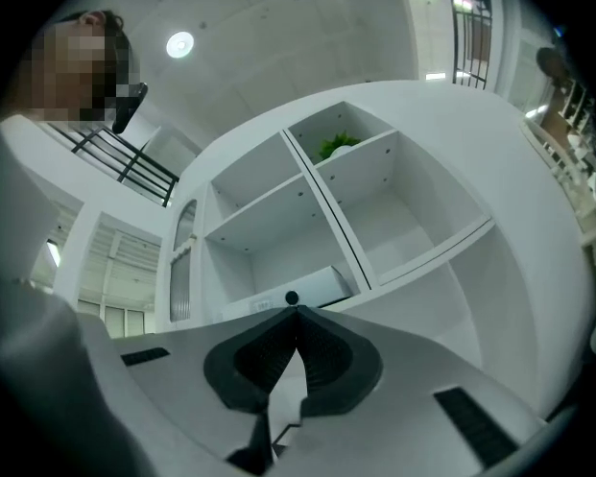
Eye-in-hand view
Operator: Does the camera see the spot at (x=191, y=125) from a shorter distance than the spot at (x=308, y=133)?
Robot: No
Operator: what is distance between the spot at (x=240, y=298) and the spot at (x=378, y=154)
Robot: ~644mm
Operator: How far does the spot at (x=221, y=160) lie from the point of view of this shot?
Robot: ~1296mm
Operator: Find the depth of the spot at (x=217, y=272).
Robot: ~440mm
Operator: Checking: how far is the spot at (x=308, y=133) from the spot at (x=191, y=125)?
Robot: ~3639mm
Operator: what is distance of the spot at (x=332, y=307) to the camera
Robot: ~227mm
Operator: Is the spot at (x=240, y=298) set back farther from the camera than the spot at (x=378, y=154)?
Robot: Yes
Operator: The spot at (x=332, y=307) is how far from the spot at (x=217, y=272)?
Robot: ~389mm
